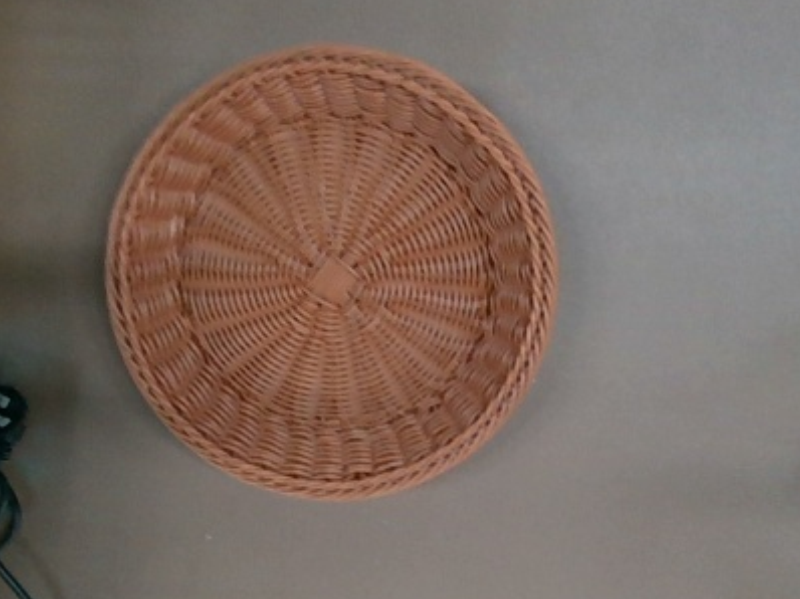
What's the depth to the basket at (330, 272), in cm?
54 centimeters

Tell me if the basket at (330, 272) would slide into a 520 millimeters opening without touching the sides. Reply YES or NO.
YES

